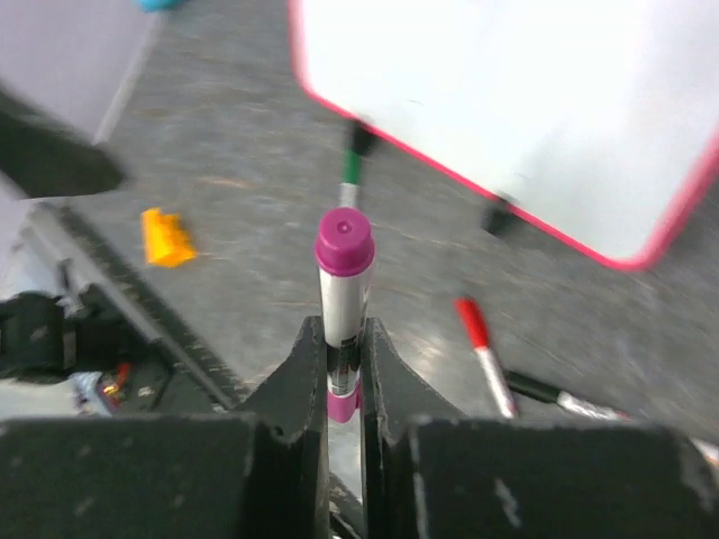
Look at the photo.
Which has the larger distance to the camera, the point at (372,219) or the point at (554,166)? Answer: the point at (372,219)
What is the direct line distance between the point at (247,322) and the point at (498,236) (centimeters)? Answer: 26.2 cm
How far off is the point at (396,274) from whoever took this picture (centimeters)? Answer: 42.3 cm
